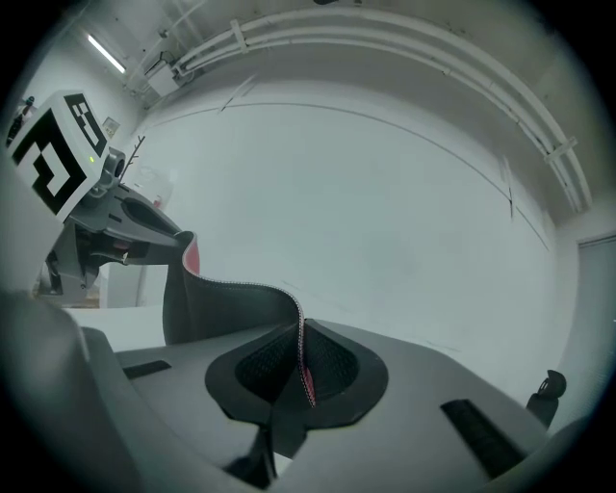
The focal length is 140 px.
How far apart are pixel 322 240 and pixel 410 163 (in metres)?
0.62

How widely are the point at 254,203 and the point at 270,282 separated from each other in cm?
38.9

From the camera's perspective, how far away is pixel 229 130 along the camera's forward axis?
82.4 cm

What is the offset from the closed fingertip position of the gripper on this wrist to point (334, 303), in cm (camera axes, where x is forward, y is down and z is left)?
(44.3, 17.1, -11.5)

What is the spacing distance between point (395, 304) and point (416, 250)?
0.24m

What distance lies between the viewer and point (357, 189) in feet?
2.02

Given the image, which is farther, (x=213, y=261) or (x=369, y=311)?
(x=213, y=261)

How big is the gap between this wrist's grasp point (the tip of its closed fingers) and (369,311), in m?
0.53

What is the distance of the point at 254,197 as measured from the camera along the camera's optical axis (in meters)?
0.69

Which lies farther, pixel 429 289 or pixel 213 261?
pixel 213 261

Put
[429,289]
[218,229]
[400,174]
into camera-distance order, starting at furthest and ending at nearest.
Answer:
1. [218,229]
2. [400,174]
3. [429,289]

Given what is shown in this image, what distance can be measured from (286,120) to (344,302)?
1087mm

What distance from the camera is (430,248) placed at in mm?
523

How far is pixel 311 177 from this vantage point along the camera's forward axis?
2.160ft

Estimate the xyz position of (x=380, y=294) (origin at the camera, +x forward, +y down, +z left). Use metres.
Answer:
(0.530, 0.187, -0.293)

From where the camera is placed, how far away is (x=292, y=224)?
632mm

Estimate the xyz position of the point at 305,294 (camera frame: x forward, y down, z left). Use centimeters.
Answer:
(57.2, 19.0, 0.6)

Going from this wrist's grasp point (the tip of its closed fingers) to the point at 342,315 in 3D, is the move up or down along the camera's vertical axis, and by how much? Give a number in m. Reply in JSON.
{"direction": "down", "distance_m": 0.216}

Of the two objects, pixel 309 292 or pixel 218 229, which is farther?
pixel 218 229

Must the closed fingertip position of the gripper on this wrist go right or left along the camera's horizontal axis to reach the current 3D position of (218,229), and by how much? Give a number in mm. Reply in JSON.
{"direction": "left", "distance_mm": 459}

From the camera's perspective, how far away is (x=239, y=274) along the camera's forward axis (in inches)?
24.72

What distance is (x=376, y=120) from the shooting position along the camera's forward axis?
669mm

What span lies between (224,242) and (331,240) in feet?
1.70

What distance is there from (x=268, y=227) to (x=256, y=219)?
0.08 metres

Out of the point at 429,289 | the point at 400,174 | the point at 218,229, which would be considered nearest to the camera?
the point at 429,289

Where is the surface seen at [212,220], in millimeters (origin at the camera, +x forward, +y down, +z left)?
(707, -143, 518)

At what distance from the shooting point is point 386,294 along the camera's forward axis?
1.725 ft
